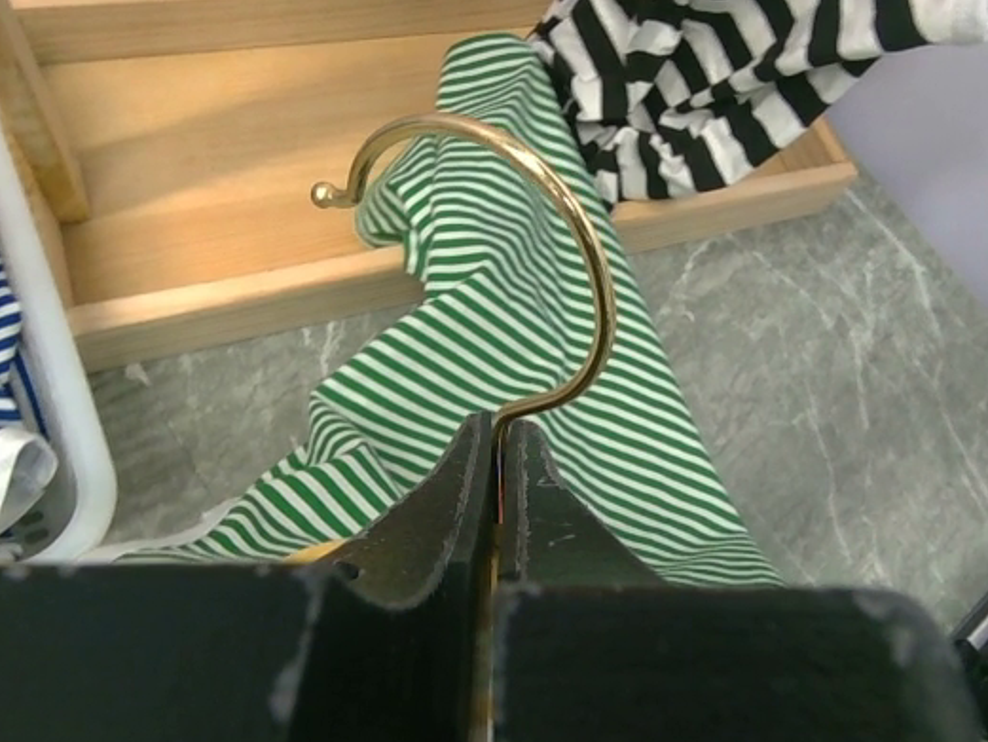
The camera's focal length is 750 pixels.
- If I push the striped garment @ x=719, y=10 from its left side, will it move away from the centre or toward the centre of the photo?
A: away from the centre B: toward the centre
- A
- To put the white basket @ x=74, y=507 at the image centre by sliding the object itself, should it move left or right?
A: right B: left
- A
